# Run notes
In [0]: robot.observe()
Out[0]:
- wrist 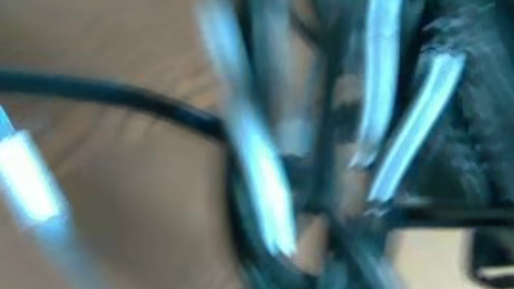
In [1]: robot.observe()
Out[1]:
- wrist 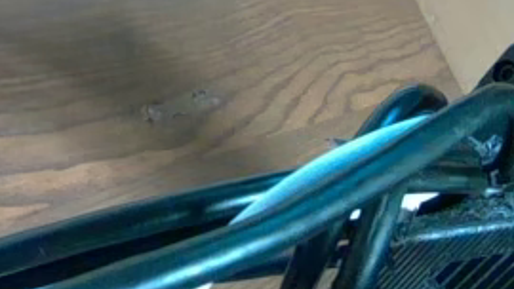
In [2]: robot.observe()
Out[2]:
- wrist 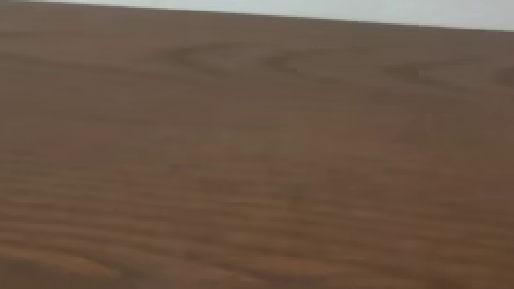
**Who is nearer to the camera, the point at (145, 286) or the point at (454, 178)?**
point at (145, 286)

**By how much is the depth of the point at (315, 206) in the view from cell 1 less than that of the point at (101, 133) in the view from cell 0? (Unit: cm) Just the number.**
45.3

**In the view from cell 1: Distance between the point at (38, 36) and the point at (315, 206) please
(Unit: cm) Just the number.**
38.4

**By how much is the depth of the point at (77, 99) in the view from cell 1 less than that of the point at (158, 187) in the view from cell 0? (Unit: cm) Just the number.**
14.3

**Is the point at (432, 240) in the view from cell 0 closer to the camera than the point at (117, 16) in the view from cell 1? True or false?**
false

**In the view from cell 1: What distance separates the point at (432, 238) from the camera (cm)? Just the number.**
11.3

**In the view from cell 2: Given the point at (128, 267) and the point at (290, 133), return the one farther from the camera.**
point at (290, 133)

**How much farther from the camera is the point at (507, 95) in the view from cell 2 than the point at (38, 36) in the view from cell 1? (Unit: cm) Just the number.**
9.7

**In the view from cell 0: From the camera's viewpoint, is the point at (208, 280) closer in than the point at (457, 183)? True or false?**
false

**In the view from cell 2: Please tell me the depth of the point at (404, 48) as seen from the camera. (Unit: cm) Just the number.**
58.0

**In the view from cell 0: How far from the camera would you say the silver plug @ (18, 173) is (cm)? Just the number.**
44.5

